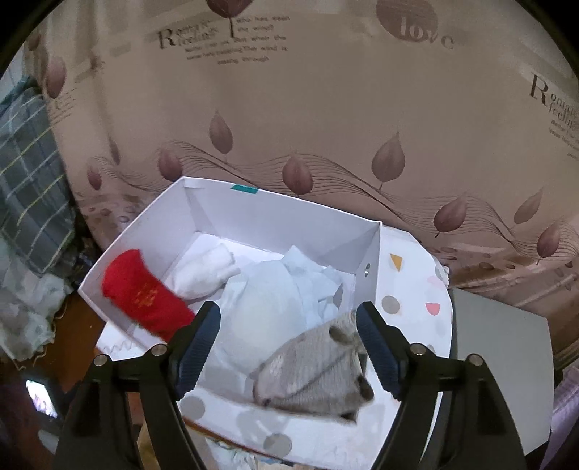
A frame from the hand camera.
Point to the red roll, then give the depth in millimeters.
(145, 297), 209 millimeters
Give the pixel coordinates of a white box.
(275, 213)
In three-dimensional space, how far apart are the point at (121, 247) and the leaf-printed bedspread at (326, 109) in millimeters? Just the number.
332
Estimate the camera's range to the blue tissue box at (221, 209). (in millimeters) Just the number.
Not found.
Distance from camera: which is greater, the point at (99, 228) or the point at (307, 63)?
point at (99, 228)
Depth comparison between the point at (122, 336) and the point at (435, 274): which is farther?
point at (435, 274)
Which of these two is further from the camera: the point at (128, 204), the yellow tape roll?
Yellow tape roll not visible.
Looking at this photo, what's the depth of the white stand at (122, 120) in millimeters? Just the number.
Not in frame.
